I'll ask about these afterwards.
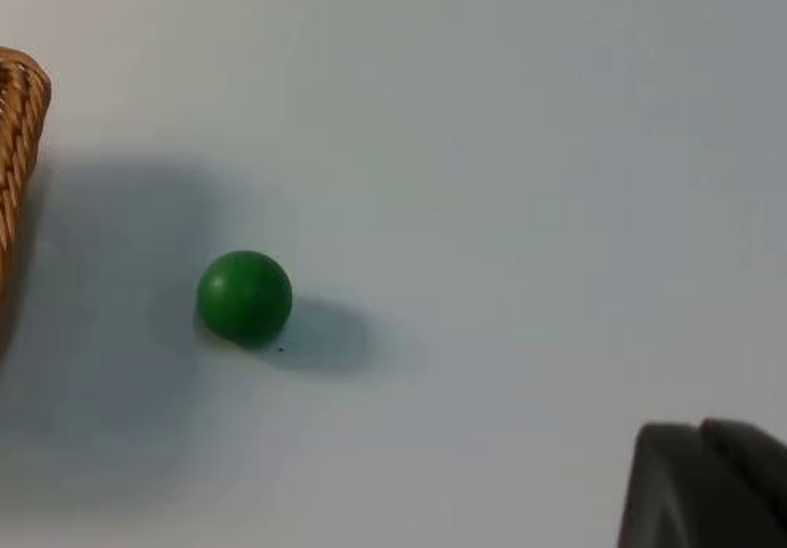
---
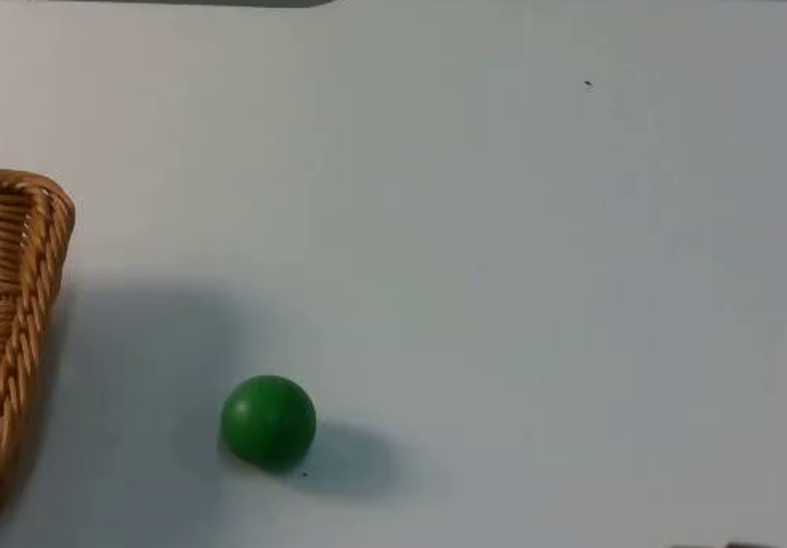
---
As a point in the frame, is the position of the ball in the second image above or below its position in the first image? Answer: Below
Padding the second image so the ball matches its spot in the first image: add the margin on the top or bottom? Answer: Bottom
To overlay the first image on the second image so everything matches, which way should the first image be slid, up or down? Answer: Down
